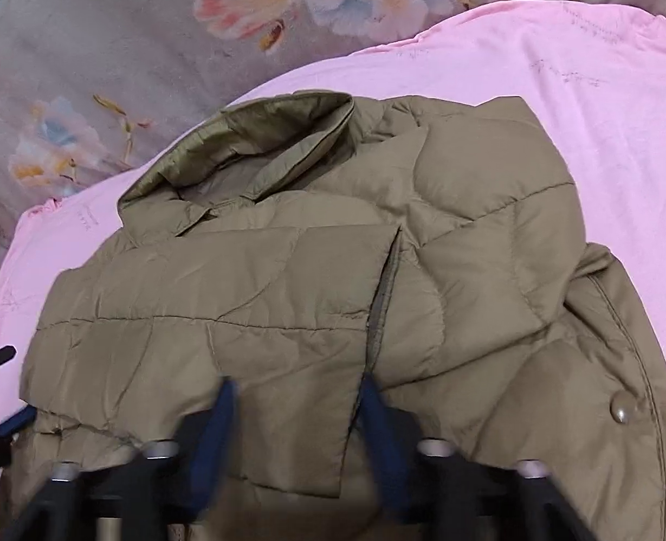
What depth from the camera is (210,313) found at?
15.7 centimetres

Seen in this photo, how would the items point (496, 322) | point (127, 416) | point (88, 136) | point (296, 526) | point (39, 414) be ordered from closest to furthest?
point (296, 526)
point (496, 322)
point (127, 416)
point (39, 414)
point (88, 136)

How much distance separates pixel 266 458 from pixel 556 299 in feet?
0.427

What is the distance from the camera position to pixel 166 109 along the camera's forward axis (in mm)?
453

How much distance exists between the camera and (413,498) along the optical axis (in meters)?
0.061

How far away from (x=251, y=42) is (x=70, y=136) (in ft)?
1.195

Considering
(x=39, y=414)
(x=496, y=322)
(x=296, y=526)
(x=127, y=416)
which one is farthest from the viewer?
(x=39, y=414)

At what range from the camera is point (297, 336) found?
13.5cm

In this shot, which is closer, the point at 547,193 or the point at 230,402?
the point at 230,402

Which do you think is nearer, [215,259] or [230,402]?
[230,402]

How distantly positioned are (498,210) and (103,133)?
607 millimetres

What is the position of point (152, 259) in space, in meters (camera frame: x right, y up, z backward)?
(-0.121, 0.009, -0.203)

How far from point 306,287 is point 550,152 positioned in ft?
0.490

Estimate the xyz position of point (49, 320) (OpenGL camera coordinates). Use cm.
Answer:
(-25.4, -3.9, -22.0)

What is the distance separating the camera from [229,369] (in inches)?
5.35

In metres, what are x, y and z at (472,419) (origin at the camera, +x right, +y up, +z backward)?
(0.052, -0.052, -0.105)

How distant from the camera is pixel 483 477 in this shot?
0.066 metres

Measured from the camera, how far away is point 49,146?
17.05 inches

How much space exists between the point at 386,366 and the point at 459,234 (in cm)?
7.1

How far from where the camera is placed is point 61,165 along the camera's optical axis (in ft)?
1.572

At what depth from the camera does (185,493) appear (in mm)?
58

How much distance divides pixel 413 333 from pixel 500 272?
0.046m

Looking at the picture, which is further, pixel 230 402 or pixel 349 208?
pixel 349 208
